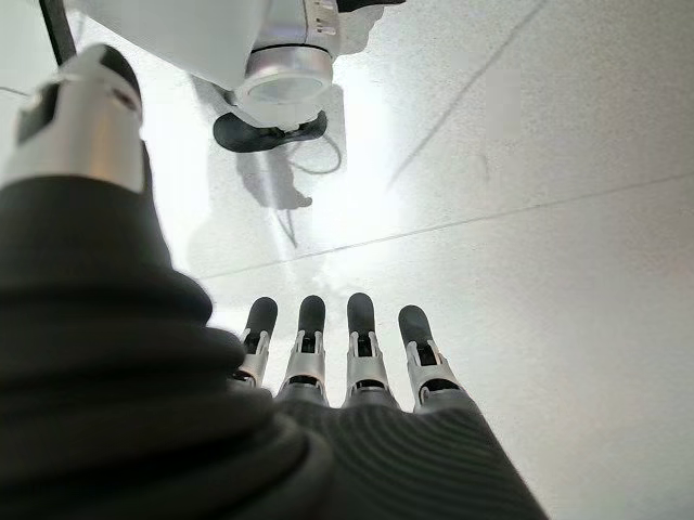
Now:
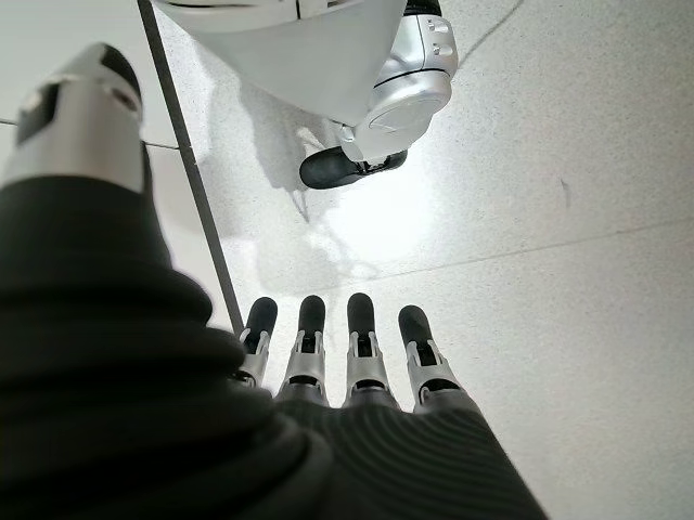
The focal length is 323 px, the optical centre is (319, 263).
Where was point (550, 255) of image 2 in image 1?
[473, 229]
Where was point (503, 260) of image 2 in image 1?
[428, 235]
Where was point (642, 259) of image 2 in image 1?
[562, 233]
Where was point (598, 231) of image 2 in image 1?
[517, 205]
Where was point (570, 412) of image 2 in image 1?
[503, 391]
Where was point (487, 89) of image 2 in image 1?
[403, 59]
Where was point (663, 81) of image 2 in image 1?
[574, 55]
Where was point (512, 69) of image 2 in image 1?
[426, 40]
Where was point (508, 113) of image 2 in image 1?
[424, 84]
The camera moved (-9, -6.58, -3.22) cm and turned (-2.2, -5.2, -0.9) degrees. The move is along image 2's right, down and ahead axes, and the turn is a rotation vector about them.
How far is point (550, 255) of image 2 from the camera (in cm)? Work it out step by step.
Same point in image 1: (473, 229)
Lens distortion: small
With the camera's turn undone = (473, 229) rotated by (2.2, 5.2, 0.9) degrees = (512, 217)
Disparity in x = 512 - 550 = -38 px
Pixels from centre = 512 - 319 = 193 px
Depth = (focal length * move right - pixels from centre * move ahead) / disparity = (323 * (-9) - 193 * (-3.22)) / (-38) = (-2907 - (-621.46)) / (-38) = -2285.54 / (-38) = 60.1 cm
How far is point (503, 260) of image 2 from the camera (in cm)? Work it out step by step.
Same point in image 1: (428, 235)
Lens distortion: small
With the camera's turn undone = (428, 235) rotated by (2.2, 5.2, 0.9) degrees = (463, 223)
Disparity in x = 463 - 503 = -40 px
Pixels from centre = 463 - 319 = 144 px
Depth = (focal length * move right - pixels from centre * move ahead) / disparity = (323 * (-9) - 144 * (-3.22)) / (-40) = (-2907 - (-463.68)) / (-40) = -2443.32 / (-40) = 61.1 cm
